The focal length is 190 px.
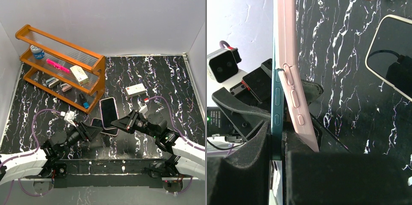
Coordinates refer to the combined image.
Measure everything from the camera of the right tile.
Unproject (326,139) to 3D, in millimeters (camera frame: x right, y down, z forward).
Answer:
(36, 85, 434)

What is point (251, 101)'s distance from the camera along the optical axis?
27.4 cm

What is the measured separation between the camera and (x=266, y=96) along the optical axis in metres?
0.27

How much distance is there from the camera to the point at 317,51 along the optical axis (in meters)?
0.46

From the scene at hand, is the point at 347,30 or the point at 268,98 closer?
the point at 268,98

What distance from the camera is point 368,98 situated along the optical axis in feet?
1.00

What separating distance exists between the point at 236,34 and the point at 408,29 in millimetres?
590

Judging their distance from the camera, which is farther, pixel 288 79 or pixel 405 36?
pixel 405 36

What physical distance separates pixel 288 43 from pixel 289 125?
0.182ft

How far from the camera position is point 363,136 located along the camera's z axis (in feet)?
1.02

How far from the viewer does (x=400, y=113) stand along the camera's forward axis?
0.25 m

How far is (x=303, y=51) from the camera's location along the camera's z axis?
542 mm

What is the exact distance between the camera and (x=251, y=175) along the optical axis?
6.0 cm

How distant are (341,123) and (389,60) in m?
0.16

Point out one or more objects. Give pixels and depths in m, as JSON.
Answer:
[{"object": "pink phone case", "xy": [289, 43], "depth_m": 0.114}]

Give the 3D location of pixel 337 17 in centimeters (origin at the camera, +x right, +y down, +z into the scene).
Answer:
(5.4, -17.2, 38.2)

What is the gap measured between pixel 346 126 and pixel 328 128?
0.224 feet

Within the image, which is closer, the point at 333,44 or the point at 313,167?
the point at 313,167
